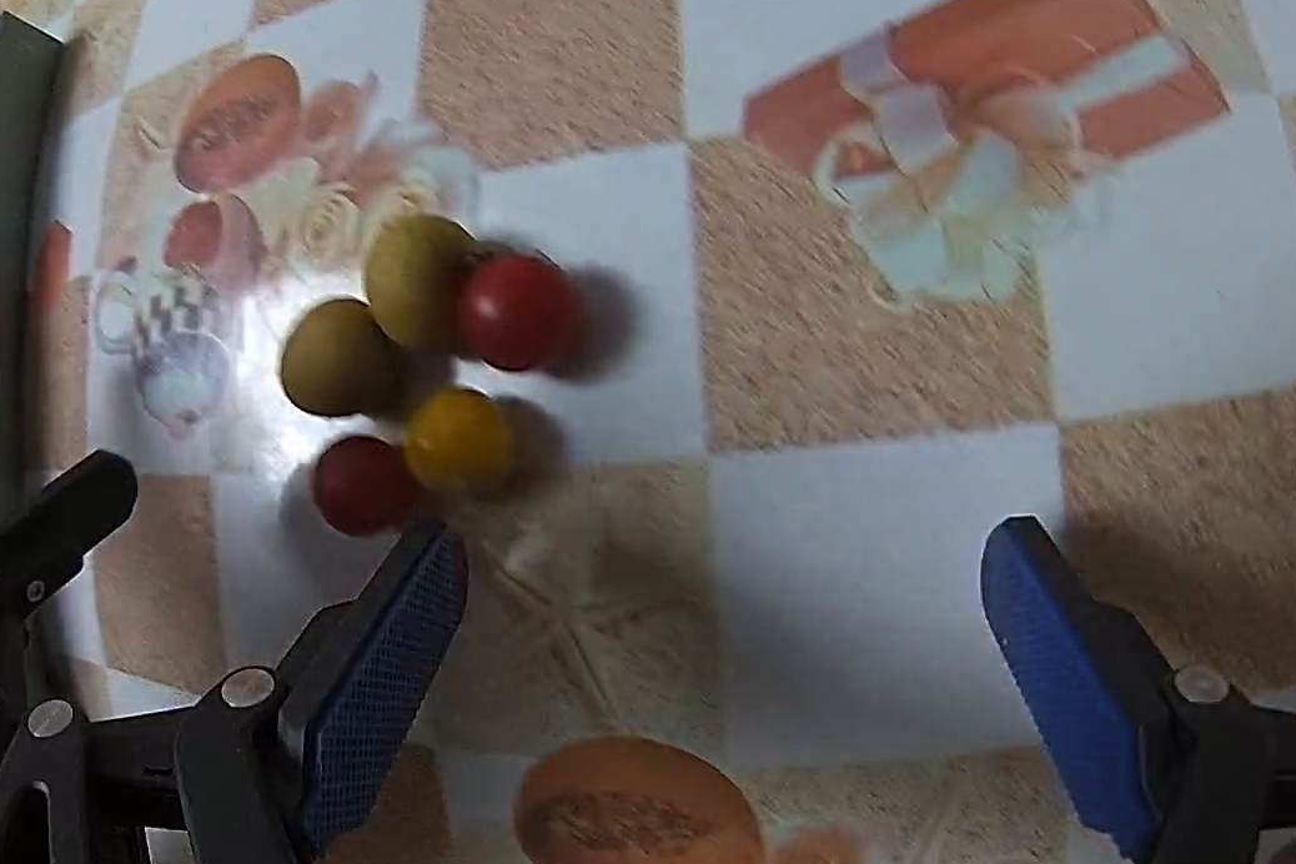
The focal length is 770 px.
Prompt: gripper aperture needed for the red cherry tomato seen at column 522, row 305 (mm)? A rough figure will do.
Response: 23 millimetres

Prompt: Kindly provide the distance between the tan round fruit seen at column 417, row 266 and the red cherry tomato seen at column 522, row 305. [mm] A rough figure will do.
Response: 23 millimetres

